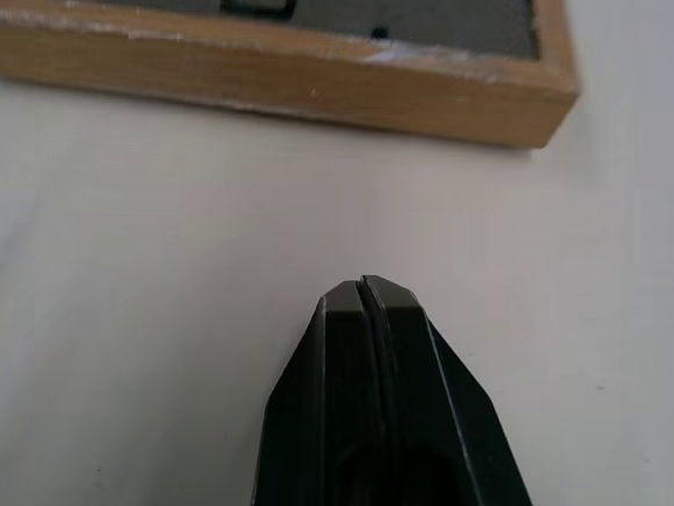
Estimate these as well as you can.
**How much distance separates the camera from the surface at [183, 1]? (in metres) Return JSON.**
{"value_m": 0.114}

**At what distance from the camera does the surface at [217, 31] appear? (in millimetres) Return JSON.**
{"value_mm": 110}

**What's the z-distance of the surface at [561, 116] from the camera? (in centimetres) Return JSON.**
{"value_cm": 11.7}

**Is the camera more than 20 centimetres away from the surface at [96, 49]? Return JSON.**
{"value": false}

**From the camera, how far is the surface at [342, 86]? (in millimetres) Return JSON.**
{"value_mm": 115}

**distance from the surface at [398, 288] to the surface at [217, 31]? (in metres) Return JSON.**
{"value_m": 0.077}

